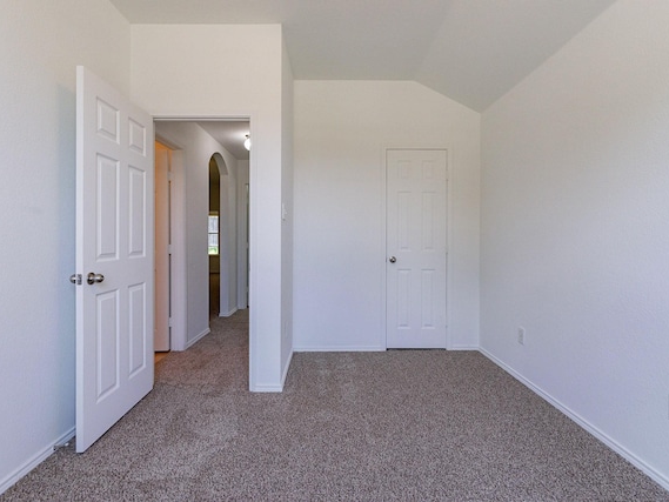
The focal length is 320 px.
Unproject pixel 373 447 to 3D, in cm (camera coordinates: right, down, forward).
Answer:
(20, 102, 167)

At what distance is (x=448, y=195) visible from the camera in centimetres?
314

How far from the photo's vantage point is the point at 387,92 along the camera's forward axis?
10.1 ft

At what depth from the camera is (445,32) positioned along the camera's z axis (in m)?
2.35

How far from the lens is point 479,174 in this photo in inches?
124

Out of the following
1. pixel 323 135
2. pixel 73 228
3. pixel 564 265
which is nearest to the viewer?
pixel 73 228

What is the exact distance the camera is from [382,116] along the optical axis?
310cm

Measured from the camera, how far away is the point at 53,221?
62.7 inches

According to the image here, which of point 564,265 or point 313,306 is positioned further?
point 313,306

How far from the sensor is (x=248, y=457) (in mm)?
1575

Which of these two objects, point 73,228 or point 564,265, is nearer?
point 73,228

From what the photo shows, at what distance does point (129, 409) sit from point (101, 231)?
1.13 meters

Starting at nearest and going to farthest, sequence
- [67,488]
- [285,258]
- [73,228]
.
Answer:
[67,488] → [73,228] → [285,258]

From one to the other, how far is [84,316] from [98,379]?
1.21ft

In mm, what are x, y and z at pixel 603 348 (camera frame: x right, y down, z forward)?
(1468, 533, 1790)

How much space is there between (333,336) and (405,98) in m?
2.40

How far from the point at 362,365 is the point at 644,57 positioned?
2.58 meters

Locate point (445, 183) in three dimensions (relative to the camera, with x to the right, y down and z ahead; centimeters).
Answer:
(107, -65, 314)

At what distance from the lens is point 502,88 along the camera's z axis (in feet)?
8.72

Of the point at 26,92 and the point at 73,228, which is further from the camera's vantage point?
the point at 73,228

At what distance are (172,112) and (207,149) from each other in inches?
62.9

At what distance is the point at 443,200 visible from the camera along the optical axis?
3153mm

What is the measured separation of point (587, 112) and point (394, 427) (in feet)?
7.03
